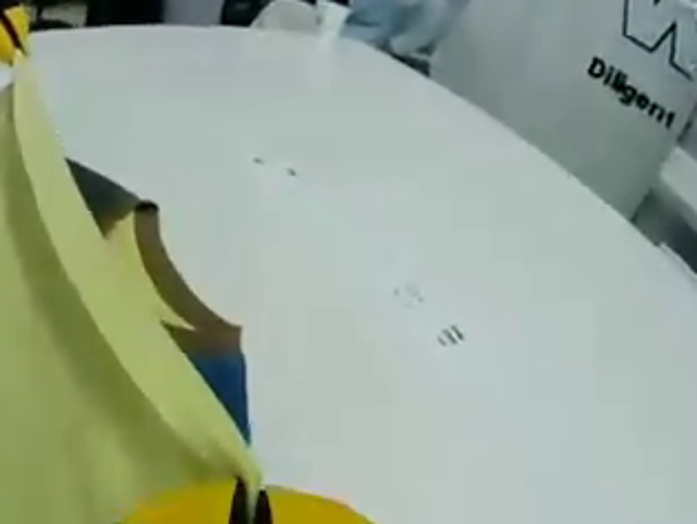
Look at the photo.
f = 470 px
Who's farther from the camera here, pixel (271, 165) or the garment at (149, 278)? Pixel (271, 165) is the farther one.
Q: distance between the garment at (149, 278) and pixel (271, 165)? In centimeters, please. I get 19.1 cm.
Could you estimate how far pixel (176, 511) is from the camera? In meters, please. Approximately 0.083 m.
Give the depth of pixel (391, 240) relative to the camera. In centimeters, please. I'd say 38.7 cm.
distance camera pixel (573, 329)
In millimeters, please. Somewhere near 389 mm.
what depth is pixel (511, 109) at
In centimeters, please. Roughly 233.5 cm.
